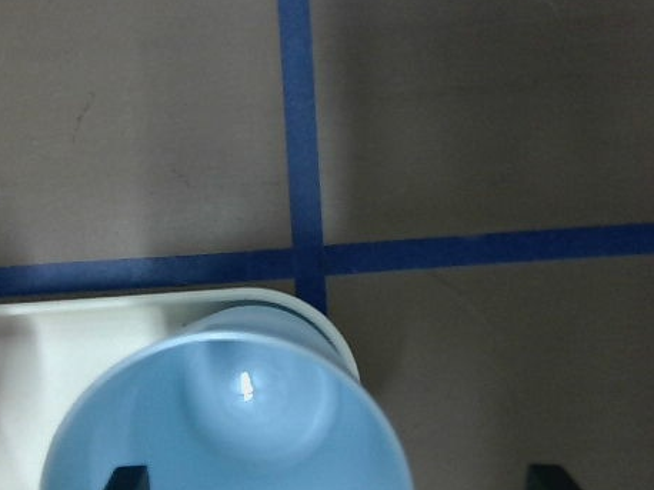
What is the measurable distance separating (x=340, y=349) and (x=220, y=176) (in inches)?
2.62

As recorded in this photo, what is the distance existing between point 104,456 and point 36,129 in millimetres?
107

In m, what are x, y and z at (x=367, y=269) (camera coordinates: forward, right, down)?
(0.215, 0.013, 0.008)

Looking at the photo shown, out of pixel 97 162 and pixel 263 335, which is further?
pixel 97 162

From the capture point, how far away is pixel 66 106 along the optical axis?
0.676ft

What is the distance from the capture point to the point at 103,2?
0.666 feet

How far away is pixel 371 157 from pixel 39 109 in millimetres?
107

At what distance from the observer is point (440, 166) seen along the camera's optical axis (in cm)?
21.2

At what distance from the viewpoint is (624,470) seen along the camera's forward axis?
0.225m

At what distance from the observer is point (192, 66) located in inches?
8.11

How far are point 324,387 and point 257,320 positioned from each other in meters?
0.048

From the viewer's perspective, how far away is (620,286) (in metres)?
0.218

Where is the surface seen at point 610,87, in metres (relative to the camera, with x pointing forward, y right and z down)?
(0.211, 0.088, -0.049)

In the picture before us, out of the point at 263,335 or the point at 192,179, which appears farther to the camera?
the point at 192,179

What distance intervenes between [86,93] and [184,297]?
72 mm

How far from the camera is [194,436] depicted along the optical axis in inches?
8.35

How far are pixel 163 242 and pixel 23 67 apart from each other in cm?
7.0

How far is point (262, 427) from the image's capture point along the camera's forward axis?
21.8 cm

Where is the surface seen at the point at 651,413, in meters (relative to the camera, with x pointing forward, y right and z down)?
(0.223, 0.107, 0.055)

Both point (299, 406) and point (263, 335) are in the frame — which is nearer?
point (263, 335)

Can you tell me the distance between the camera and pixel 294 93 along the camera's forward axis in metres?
0.208
